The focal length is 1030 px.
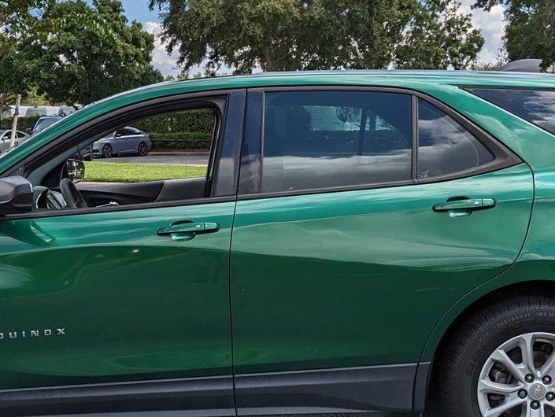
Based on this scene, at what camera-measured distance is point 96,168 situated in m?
6.77

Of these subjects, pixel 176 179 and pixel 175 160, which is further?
pixel 175 160

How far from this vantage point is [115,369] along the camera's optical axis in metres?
4.20

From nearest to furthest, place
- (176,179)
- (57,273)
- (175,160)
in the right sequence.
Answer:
(57,273) < (176,179) < (175,160)

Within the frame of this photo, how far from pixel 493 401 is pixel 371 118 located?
4.27 ft

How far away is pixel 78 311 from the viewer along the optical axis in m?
4.16

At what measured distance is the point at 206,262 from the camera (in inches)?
165

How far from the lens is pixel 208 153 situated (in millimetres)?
4503

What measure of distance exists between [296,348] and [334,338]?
0.16m

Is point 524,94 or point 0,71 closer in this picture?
point 524,94

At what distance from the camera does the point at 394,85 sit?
4560 millimetres

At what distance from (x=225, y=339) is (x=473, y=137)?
1378mm

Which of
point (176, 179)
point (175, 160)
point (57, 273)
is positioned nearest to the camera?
point (57, 273)

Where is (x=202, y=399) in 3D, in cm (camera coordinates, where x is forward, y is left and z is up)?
(425, 31, -79)

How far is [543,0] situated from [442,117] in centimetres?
3486

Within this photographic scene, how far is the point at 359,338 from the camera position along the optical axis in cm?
431

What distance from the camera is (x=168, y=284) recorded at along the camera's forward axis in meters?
4.18

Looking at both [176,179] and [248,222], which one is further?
[176,179]

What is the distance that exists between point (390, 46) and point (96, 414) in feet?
137

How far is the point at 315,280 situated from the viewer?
4249 mm

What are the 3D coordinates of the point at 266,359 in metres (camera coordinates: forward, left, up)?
(4.27, 0.05, -0.63)

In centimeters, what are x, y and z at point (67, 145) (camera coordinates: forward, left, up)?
(443, 91, 28)

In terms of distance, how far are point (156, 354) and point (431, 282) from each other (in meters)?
1.17
